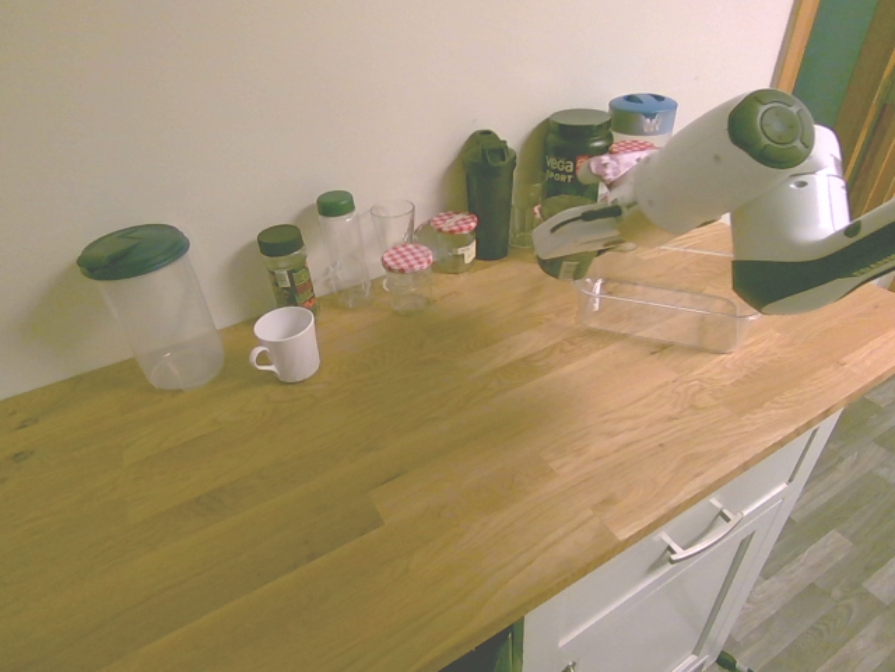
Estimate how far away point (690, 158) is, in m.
0.473
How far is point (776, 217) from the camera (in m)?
0.490
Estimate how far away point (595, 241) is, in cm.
61.7
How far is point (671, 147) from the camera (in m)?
0.498
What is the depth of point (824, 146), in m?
0.471
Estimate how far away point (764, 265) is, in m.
0.493
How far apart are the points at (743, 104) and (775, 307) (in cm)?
18.6
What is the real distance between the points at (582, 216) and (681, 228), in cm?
9.7
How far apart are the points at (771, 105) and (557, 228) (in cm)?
21.4
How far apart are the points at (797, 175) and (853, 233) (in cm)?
8.6
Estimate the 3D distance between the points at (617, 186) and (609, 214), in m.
0.038
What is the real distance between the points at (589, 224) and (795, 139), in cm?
19.5
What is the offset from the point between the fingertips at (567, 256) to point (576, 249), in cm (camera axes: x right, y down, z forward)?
-1.8, 1.1, -13.2
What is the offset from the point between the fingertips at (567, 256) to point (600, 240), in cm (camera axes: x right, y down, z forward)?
0.7, 0.2, -14.3
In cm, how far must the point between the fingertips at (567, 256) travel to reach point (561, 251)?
15.3
